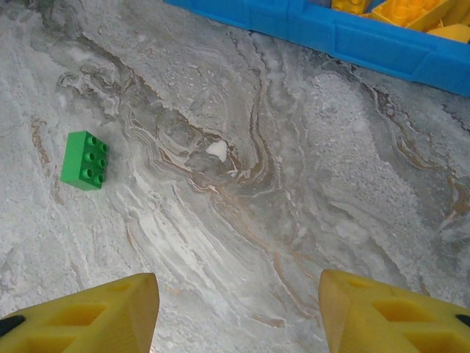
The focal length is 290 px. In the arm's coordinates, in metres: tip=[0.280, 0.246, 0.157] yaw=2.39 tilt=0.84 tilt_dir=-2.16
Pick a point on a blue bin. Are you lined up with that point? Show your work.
Blue bin: at (407, 54)
Where the gripper would land if it went straight down: (272, 289)
Error right in the picture ≈ 0.113 m
Error up in the picture ≈ 0.157 m
Picture right, in the arm's axes = (cos(yaw), sin(yaw)) = (cos(2.39), sin(2.39)) = (-0.731, 0.683)
Picture up, in the arm's axes = (-sin(yaw), cos(yaw)) = (-0.683, -0.731)
Move = error right × picture right + error up × picture up = 0.113 × (-0.731, 0.683) + 0.157 × (-0.683, -0.731) = (-0.190, -0.038) m
Target = tip + move = (0.280, 0.246) + (-0.190, -0.038) = (0.090, 0.208) m
Distance to move = √((-0.190)² + (-0.038)²) = 0.194 m
Lined up (within 0.02 m)? 0.194 ≥ 0.02, so no
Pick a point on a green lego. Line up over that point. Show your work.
Green lego: at (85, 162)
Where the gripper would land if it went straight down: (272, 289)
Error right in the picture ≈ -0.159 m
Error up in the picture ≈ 0.110 m
Picture right, in the arm's axes = (cos(yaw), sin(yaw)) = (cos(2.39), sin(2.39)) = (-0.731, 0.683)
Picture up, in the arm's axes = (-sin(yaw), cos(yaw)) = (-0.683, -0.731)
Move = error right × picture right + error up × picture up = -0.159 × (-0.731, 0.683) + 0.110 × (-0.683, -0.731) = (0.041, -0.189) m
Target = tip + move = (0.280, 0.246) + (0.041, -0.189) = (0.321, 0.057) m
Distance to move = √(0.041² + (-0.189)²) = 0.193 m
Lined up already (within 0.02 m)? 0.193 ≥ 0.02, so no
